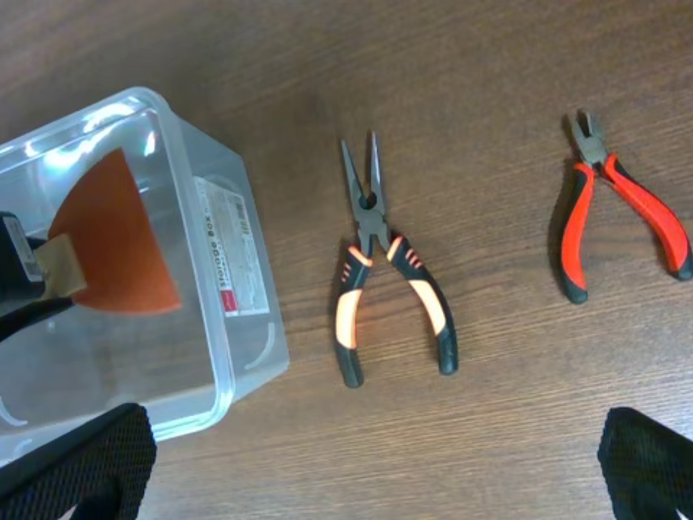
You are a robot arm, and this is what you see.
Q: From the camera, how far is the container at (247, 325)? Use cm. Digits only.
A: 27.3
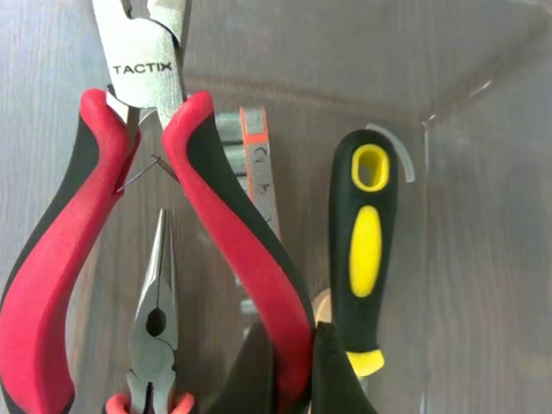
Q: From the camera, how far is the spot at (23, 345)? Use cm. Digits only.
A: 7.6
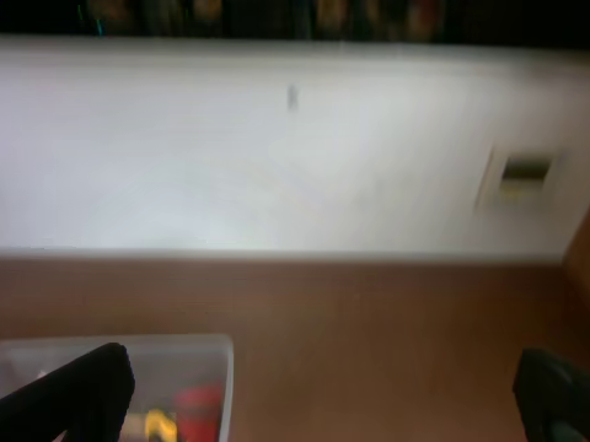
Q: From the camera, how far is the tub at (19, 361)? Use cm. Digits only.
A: 53.9
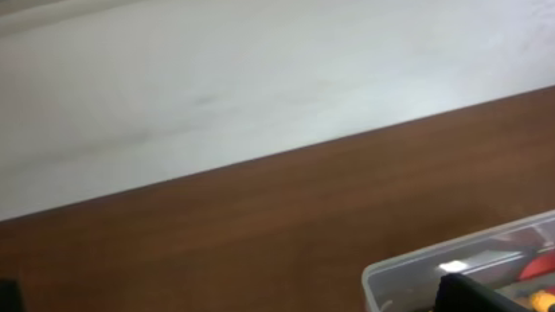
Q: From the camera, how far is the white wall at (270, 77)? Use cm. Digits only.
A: 66.9
